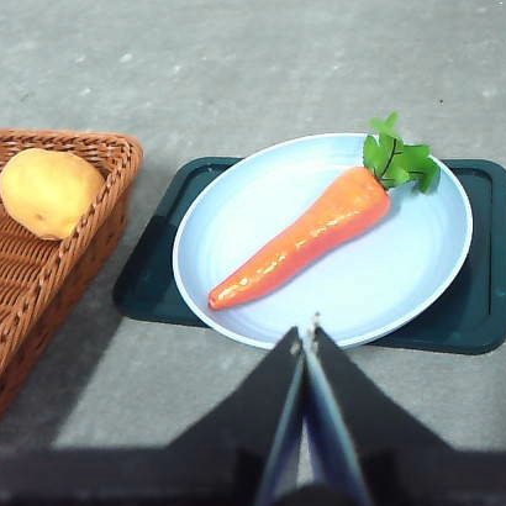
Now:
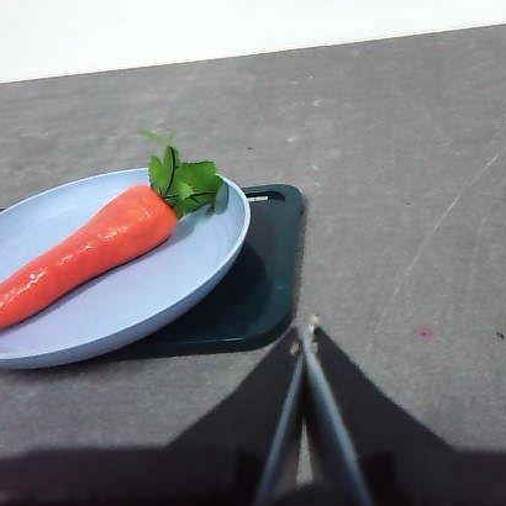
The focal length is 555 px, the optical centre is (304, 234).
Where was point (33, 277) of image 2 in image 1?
[276, 259]
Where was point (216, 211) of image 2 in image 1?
[425, 192]
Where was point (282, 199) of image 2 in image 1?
[487, 179]
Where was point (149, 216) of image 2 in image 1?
[369, 201]
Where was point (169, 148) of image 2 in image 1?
[387, 135]
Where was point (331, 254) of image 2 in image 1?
out of view
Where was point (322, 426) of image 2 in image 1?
on the gripper
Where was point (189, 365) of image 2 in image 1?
[416, 360]
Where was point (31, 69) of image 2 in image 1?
out of view
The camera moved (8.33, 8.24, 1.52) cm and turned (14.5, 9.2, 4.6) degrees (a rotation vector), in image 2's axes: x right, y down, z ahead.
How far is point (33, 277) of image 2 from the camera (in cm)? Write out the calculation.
In image 1: (276, 259)
Lens distortion: small
With the camera's turn undone = (276, 259) rotated by (-14.5, -9.2, -4.6) degrees = (190, 413)
Parallax in x = 190 - 33 = 157 px
Pixels from centre = 190 - 304 = -114 px
Depth = (focal length × move right - pixels from centre × move ahead) / parallax = (555 × 8.33 - (-114) × 1.52) / 157 = (4623.15 - (-173.28)) / 157 = 4796.43 / 157 = 30.6 cm
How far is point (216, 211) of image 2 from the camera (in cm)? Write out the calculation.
In image 1: (425, 192)
Lens distortion: small
With the camera's turn undone = (425, 192) rotated by (-14.5, -9.2, -4.6) degrees = (336, 327)
Parallax in x = 336 - 216 = 120 px
Pixels from centre = 336 - 304 = 32 px
Depth = (focal length × move right - pixels from centre × move ahead) / parallax = (555 × 8.33 - 32 × 1.52) / 120 = (4623.15 - 48.64) / 120 = 4574.51 / 120 = 38.1 cm
